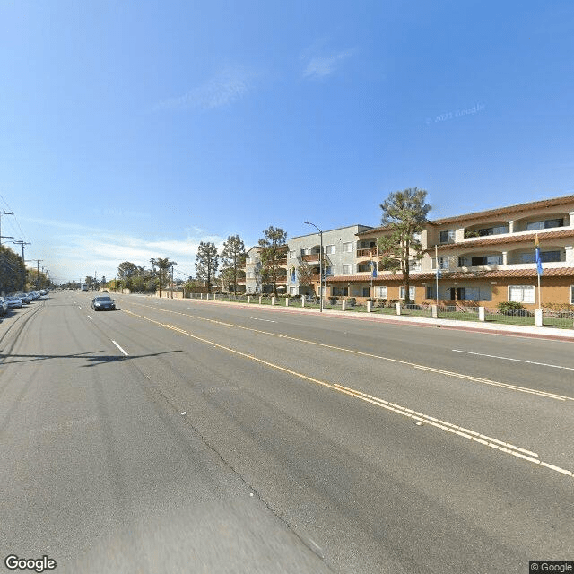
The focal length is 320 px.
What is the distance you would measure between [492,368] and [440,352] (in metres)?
2.34

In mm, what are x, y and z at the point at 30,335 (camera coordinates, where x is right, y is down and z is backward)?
(-12522, 2382, -15633)

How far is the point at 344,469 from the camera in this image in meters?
3.79

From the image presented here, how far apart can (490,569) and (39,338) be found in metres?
17.8

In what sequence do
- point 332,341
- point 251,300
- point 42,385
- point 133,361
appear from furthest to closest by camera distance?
point 251,300 > point 332,341 > point 133,361 > point 42,385

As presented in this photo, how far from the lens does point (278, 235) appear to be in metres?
55.2

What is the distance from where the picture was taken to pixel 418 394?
6527 millimetres

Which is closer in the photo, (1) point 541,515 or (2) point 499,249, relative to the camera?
(1) point 541,515

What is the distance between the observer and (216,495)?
3328 mm

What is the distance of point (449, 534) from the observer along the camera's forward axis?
2754 mm

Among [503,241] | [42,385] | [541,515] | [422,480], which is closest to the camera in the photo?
[541,515]

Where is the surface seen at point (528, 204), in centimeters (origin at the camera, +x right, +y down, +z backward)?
(2356, -800, -3127)

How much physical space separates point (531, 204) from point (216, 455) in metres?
38.2

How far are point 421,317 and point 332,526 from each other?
2529 cm

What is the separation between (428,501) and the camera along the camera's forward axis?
3209 millimetres

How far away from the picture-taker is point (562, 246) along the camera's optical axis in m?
28.9

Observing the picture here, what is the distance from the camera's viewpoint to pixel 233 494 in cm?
335

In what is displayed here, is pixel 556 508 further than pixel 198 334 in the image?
No

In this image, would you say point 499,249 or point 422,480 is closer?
point 422,480

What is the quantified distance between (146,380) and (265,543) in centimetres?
583

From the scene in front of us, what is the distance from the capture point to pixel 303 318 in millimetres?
25938

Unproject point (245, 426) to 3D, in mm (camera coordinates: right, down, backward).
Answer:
(-654, 2187, -5031)

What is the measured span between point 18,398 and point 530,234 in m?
37.9
